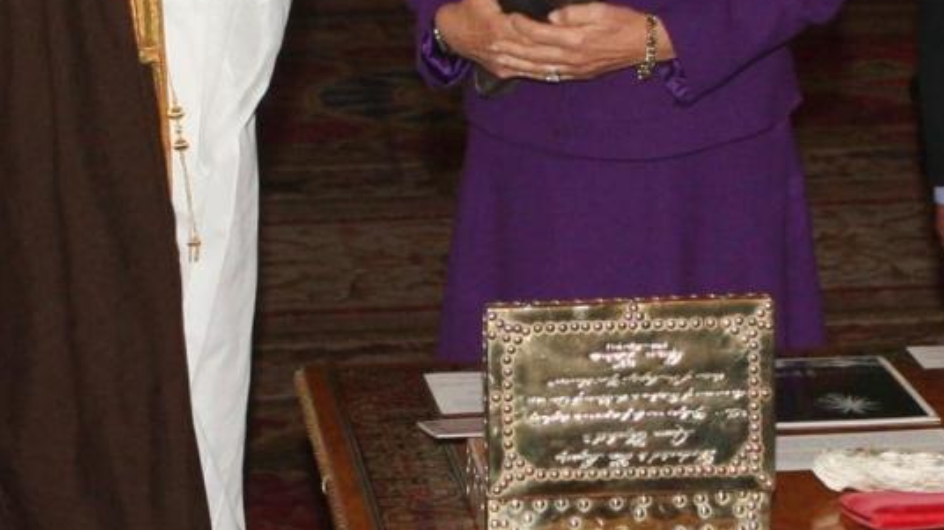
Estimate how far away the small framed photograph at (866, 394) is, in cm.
277.1
